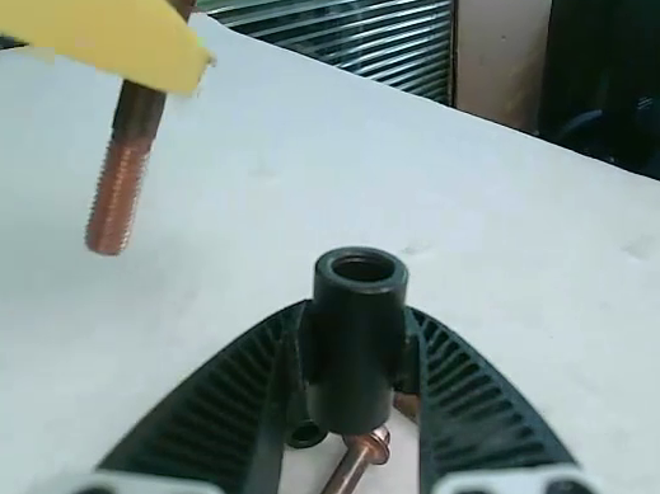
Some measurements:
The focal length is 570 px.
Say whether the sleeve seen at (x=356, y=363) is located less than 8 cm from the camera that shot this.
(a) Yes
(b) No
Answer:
(b) No
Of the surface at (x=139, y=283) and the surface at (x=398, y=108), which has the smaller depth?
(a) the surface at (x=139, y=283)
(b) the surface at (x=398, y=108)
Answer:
(a) the surface at (x=139, y=283)
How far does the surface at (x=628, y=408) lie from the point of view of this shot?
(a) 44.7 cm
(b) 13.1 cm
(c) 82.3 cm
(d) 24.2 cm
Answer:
(d) 24.2 cm
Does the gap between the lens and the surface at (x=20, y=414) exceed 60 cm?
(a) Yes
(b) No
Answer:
(b) No
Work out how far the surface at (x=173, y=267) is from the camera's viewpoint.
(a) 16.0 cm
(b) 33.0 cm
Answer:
(b) 33.0 cm
